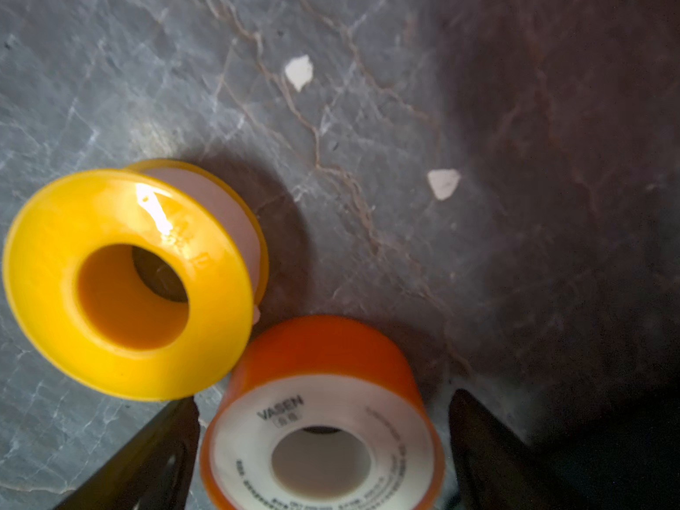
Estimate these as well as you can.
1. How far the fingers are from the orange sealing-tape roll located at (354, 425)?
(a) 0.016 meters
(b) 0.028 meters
a
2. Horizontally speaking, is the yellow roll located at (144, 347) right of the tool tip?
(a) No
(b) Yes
a
